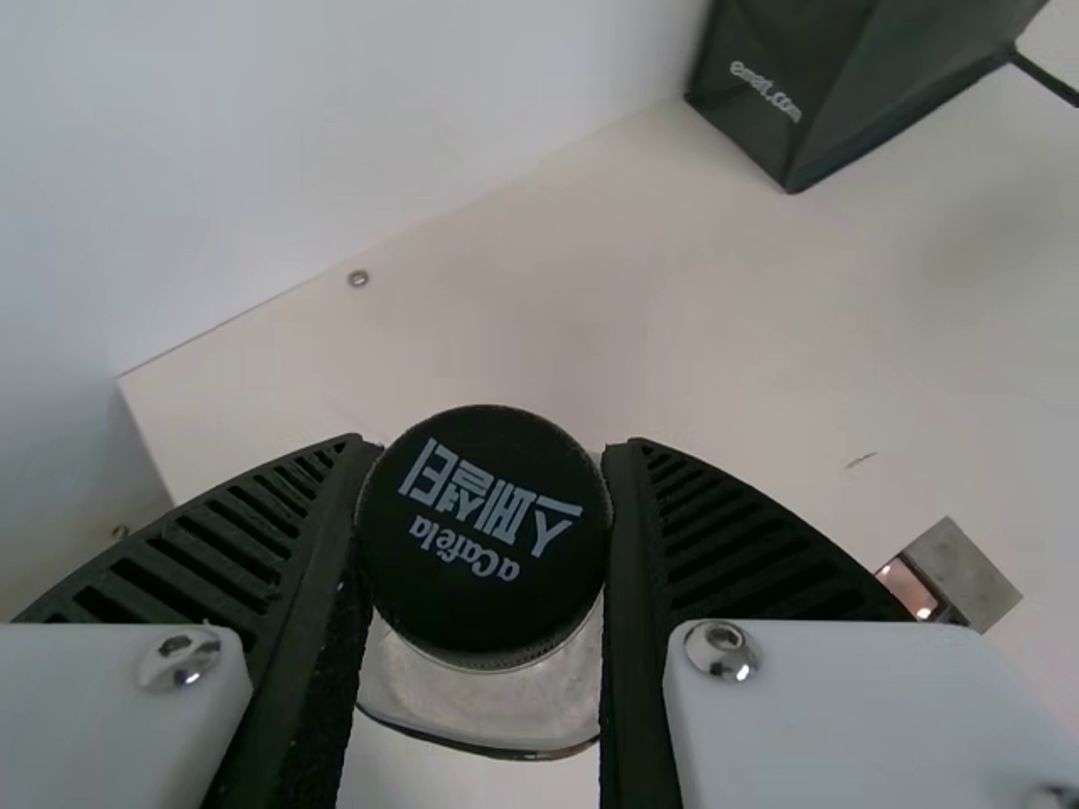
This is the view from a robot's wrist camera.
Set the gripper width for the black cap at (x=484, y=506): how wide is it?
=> 0.037 meters
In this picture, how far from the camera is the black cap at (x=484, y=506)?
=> 0.098 meters
